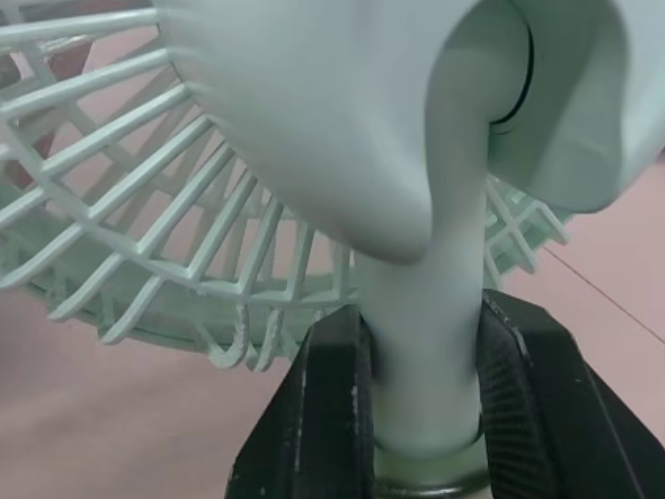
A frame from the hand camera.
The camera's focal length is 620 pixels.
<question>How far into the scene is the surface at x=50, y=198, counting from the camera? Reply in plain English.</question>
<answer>Approximately 7.8 cm.</answer>
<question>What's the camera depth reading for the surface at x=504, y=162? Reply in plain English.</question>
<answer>Roughly 7.5 cm from the viewpoint.</answer>
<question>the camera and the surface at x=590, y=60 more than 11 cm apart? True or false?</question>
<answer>False.</answer>
